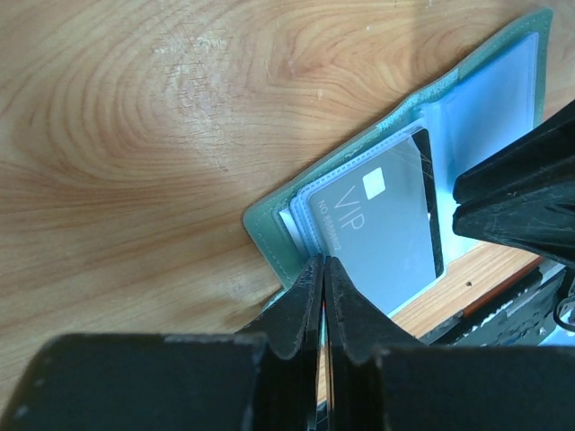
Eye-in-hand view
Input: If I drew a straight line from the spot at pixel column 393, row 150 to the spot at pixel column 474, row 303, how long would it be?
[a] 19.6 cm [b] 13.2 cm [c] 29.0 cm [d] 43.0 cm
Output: [a]
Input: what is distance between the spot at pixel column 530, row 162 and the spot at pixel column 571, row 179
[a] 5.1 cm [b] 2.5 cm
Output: [b]
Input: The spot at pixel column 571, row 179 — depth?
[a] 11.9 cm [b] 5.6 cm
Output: [a]
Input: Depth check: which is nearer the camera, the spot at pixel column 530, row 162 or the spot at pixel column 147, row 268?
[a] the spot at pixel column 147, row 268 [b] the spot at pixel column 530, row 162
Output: [a]
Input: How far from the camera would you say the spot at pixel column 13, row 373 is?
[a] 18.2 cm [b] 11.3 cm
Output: [b]
